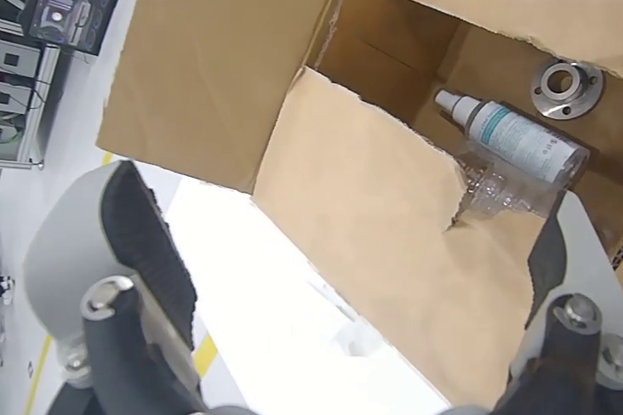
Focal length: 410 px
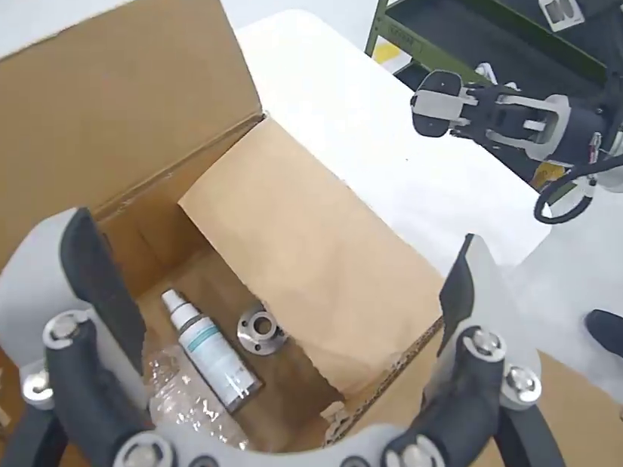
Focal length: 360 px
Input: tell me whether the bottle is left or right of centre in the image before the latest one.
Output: right
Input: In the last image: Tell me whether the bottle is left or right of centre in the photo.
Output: left
